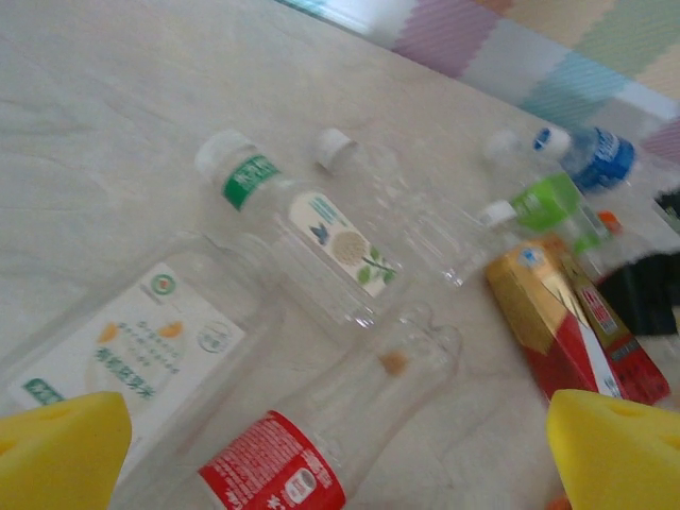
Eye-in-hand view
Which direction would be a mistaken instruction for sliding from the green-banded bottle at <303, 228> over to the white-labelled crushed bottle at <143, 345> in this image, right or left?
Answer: Right
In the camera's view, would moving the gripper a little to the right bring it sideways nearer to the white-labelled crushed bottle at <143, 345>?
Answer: No
